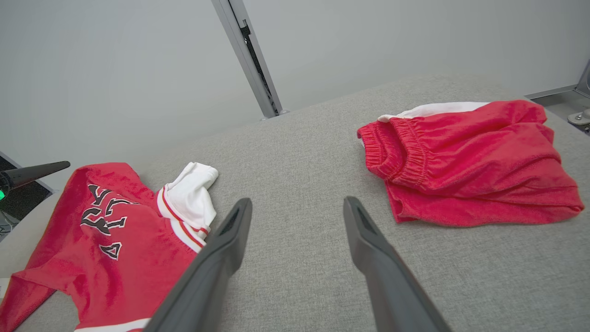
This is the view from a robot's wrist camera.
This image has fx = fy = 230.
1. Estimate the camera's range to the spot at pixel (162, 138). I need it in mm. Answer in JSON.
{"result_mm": 774}
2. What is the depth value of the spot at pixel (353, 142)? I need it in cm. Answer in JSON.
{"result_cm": 30.0}
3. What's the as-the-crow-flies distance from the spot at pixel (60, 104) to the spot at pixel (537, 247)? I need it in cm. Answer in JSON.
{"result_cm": 107.4}
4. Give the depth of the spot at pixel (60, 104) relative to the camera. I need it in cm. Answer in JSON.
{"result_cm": 67.8}
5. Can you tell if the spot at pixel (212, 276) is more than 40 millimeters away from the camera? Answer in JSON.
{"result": true}
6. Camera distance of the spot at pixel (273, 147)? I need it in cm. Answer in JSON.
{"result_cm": 34.9}
